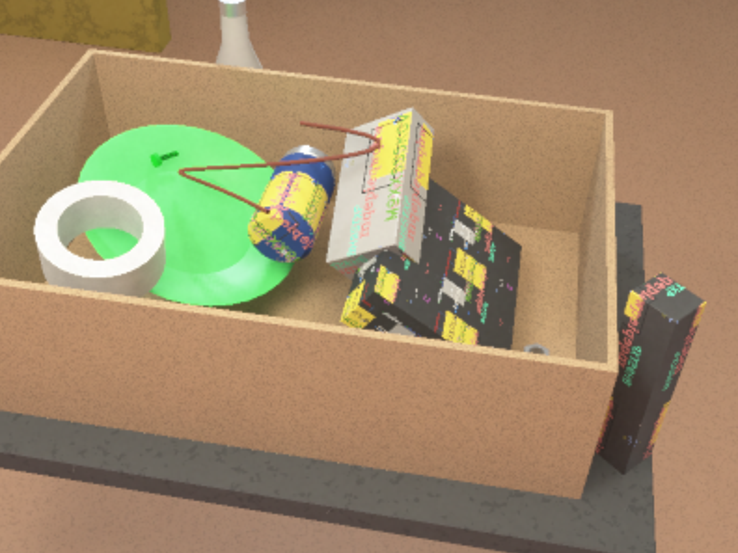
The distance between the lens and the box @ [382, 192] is 911 mm.
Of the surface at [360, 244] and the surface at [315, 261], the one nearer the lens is the surface at [360, 244].
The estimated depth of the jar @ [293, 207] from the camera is 920 mm.
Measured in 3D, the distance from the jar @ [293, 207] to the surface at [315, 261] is 161 mm.
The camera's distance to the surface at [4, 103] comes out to 2724 mm.
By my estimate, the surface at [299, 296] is 1026 mm from the camera.
